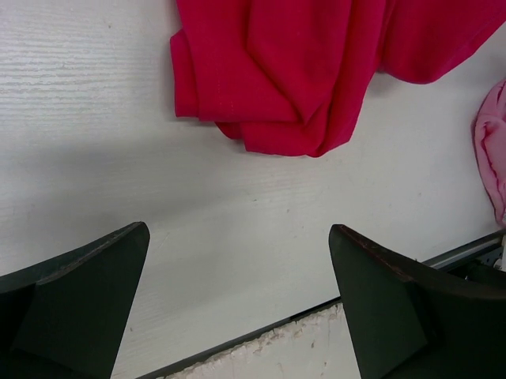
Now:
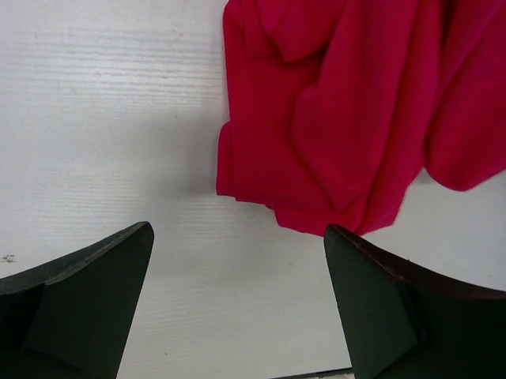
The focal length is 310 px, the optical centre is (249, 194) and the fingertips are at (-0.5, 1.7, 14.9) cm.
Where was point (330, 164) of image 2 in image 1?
[291, 70]
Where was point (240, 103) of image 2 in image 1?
[189, 9]
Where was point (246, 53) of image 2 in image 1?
out of view
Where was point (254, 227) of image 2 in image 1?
[214, 159]
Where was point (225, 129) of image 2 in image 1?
[174, 39]
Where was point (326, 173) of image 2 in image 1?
[288, 80]
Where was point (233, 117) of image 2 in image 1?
[186, 23]
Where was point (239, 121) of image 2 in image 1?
[193, 27]
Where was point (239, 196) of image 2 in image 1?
[203, 115]
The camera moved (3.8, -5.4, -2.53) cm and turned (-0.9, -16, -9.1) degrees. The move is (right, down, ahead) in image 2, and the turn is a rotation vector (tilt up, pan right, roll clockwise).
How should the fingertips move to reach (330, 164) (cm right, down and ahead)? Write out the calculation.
In image 1: (291, 70)
Lens distortion: small
Corrected for the turn = (291, 70) rotated by (0.9, 16, 9.1) degrees = (408, 69)
Shift in y = 69 - 164 = -95 px
Pixels from centre = 69 - 194 = -125 px
Depth = (focal length * move down - pixels from centre * move ahead) / shift = (310 * (-5.4) - (-125) * (-2.53)) / (-95) = (-1674 - 316.25) / (-95) = -1990.25 / (-95) = 20.9 cm
Right of the camera = (x - centre x) * depth / focal length = (330 - 249) * 20.9 / 310 = 5.5 cm
Down from the camera = (y - centre y) * depth / focal length = (164 - 194) * 20.9 / 310 = -2.0 cm
Offset = (right, down, depth) - fingertips = (5.5, -2.0, 20.9) - (-0.5, 1.7, 14.9) = (6.0, -3.7, 6.0) cm
Between the fingers? no
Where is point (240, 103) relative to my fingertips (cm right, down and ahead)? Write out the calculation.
In image 1: (189, 9)
Lens distortion: small
Corrected for the turn = (189, 9) rotated by (0.9, 16, 9.1) degrees = (306, 2)
Shift in y = 2 - 103 = -101 px
Pixels from centre = 2 - 194 = -192 px
Depth = (focal length * move down - pixels from centre * move ahead) / shift = (310 * (-5.4) - (-192) * (-2.53)) / (-101) = (-1674 - 485.76) / (-101) = -2159.76 / (-101) = 21.4 cm
Right of the camera = (x - centre x) * depth / focal length = (240 - 249) * 21.4 / 310 = -0.6 cm
Down from the camera = (y - centre y) * depth / focal length = (103 - 194) * 21.4 / 310 = -6.3 cm
Offset = (right, down, depth) - fingertips = (-0.6, -6.3, 21.4) - (-0.5, 1.7, 14.9) = (-0.1, -8.0, 6.5) cm
Between the fingers? no
